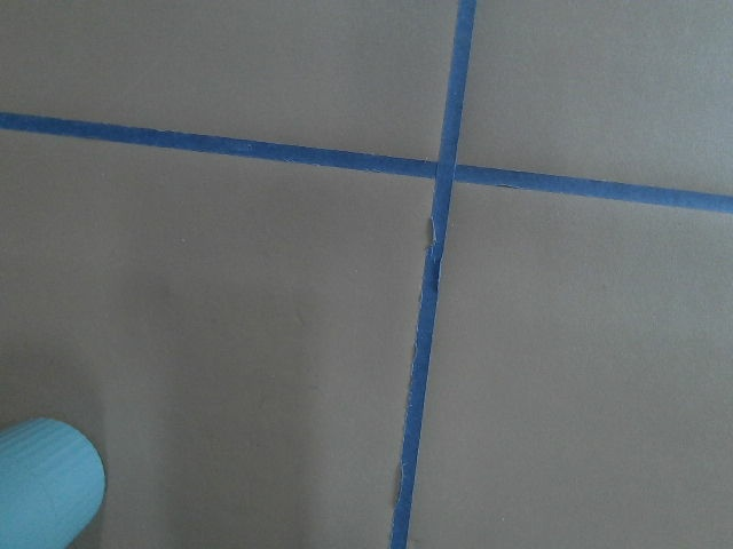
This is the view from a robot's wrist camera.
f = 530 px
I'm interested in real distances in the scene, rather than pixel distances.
1. what is distance between point (x=128, y=300) and point (x=290, y=252)
10.1 centimeters.
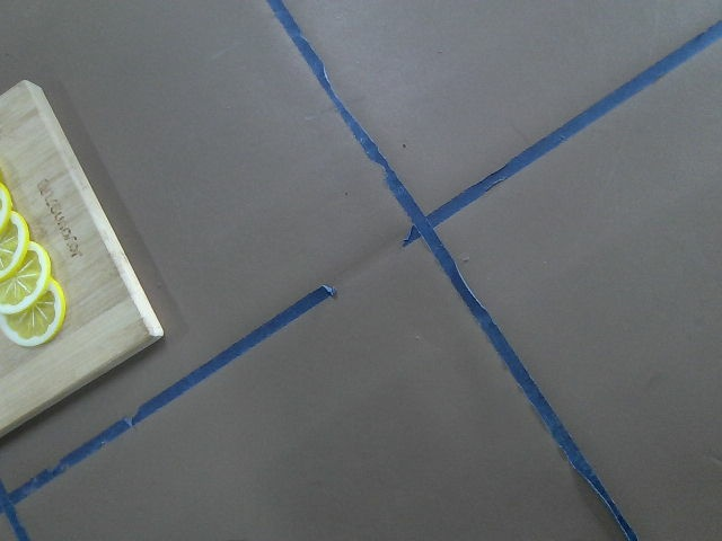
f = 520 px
2. what is distance between point (x=133, y=134) and point (x=323, y=230)
17.7 centimeters.
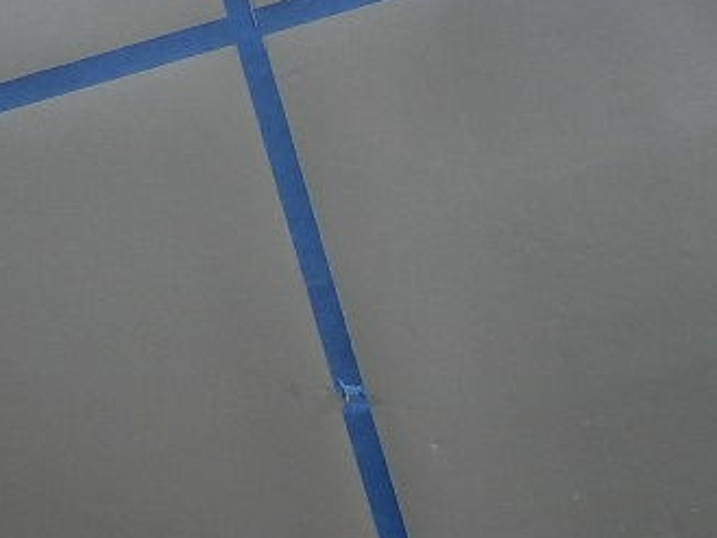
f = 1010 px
3. what is distance between point (x=323, y=456) and point (x=181, y=177)
10.9 centimeters.
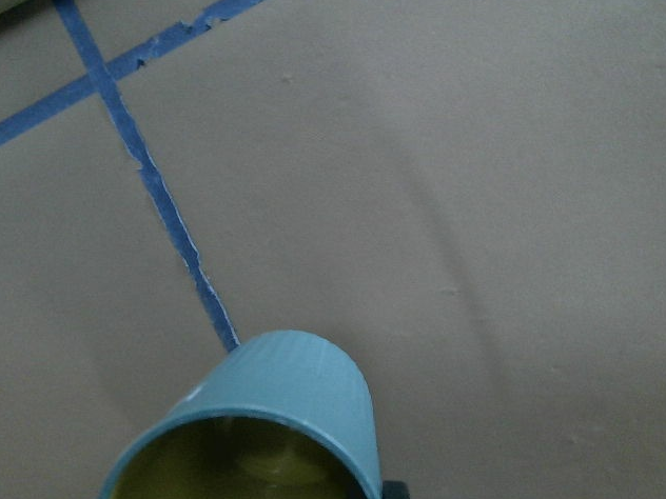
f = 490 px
4. what is distance between point (x=446, y=265) and point (x=492, y=428)
8.2 centimeters.
